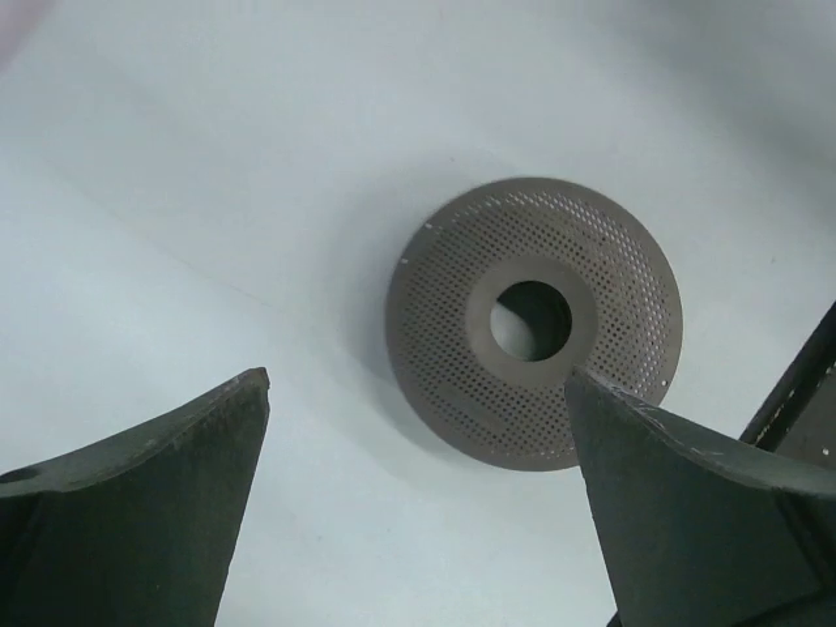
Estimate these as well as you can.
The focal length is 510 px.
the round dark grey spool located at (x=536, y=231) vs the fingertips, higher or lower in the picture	higher
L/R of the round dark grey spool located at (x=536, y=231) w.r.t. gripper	right
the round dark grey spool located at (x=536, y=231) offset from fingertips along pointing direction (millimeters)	178
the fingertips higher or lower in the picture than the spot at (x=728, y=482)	higher
